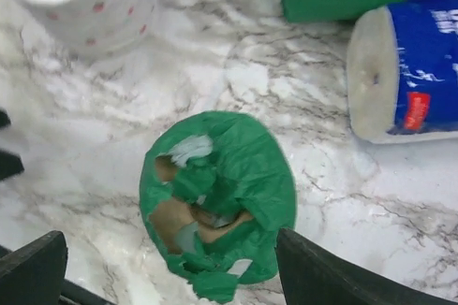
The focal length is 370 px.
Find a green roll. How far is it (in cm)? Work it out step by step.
Pixel: (216, 186)
Opposite edges: (177, 124), (264, 280)
Apparent size = sqrt((264 - 177)**2 + (280 - 124)**2) = 179 px
Physical size ~ 11.2 cm
Depth = focal length * physical size / apparent size = 370 * 11.2 / 179 = 23.2 cm
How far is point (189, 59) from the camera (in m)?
0.363
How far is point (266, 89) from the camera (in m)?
0.355
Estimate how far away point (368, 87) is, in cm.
29.5
